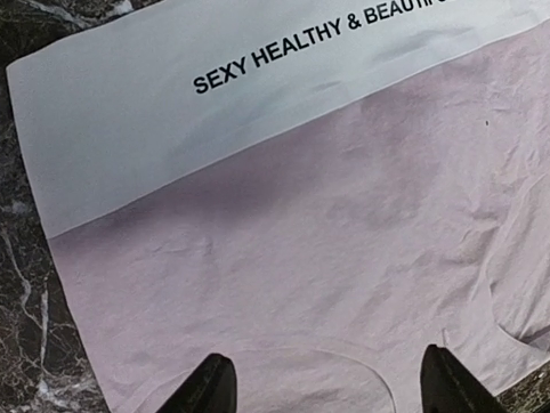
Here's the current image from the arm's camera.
Suppose the gripper slides to the right. Is it moving toward the pink fabric at pixel (429, 213)?
=> Yes
Which way, left or right, should the pink fabric at pixel (429, 213) be dragged across the image to reach the underwear at pixel (331, 162)?
=> left
Is 48 millimetres forward too short, in the sense that the gripper's fingertips would stop short of the pink fabric at pixel (429, 213)?
=> Yes
